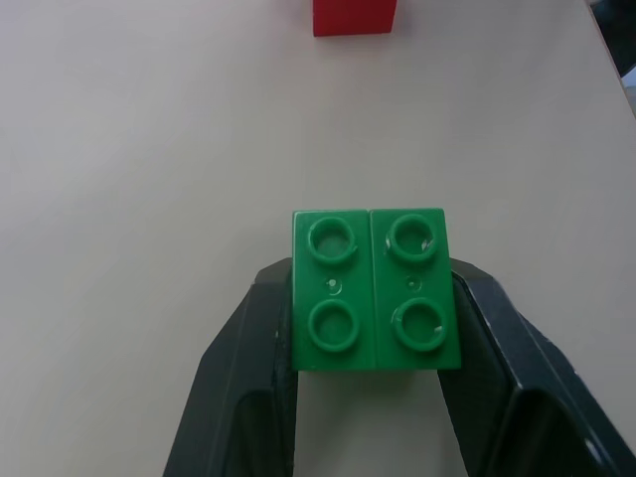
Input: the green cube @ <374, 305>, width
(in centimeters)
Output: About 3.2 cm
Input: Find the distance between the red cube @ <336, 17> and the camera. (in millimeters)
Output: About 151 mm
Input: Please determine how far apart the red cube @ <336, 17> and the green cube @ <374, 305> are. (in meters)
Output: About 0.124 m
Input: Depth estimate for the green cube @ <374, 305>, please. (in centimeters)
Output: About 7.7 cm
